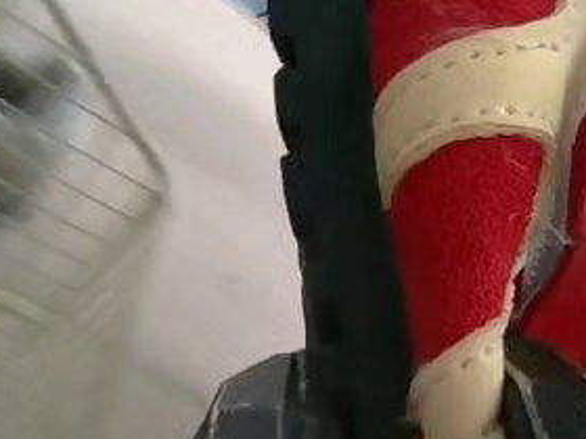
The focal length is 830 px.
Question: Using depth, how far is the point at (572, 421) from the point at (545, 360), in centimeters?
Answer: 1.1 cm.

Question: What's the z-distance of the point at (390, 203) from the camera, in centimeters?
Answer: 7.8 cm.

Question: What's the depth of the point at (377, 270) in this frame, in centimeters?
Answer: 7.8 cm.

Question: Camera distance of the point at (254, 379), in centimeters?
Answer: 8.1 cm.

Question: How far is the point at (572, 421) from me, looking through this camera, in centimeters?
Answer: 6.8 cm.

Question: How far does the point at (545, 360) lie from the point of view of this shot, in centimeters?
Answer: 7.9 cm.

